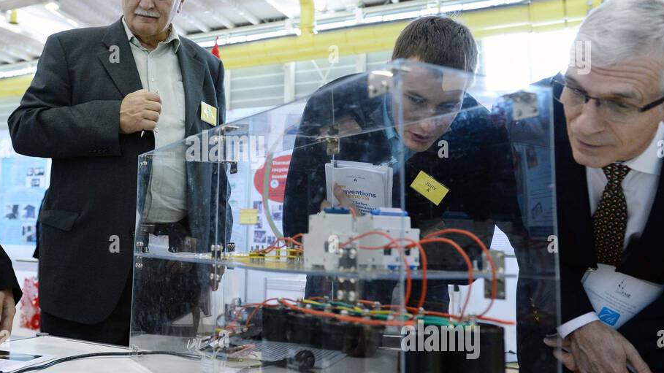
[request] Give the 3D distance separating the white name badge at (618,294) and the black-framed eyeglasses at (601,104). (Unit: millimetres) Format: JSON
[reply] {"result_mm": 248}
